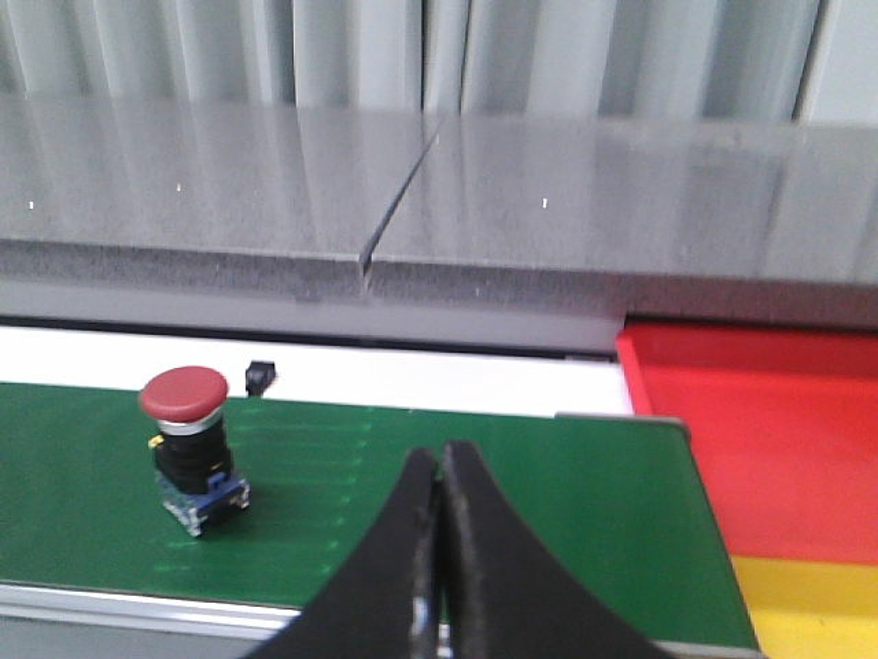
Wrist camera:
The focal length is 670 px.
If I want the fingers aimed exactly at the yellow tray at (815, 604), how do I shift them without going forward?
Answer:
Right by 19.9 cm, down by 20.2 cm
Work out how far left or right the red button at (190, 445) is from the claw.
Answer:
Left by 11.3 cm
After going 10 cm forward, am I still short of the yellow tray at (815, 604)? Yes or no?
Answer:
Yes
The red button at (190, 445) — how far ahead of the fingertips along the approach axis?
Answer:
16.3 cm
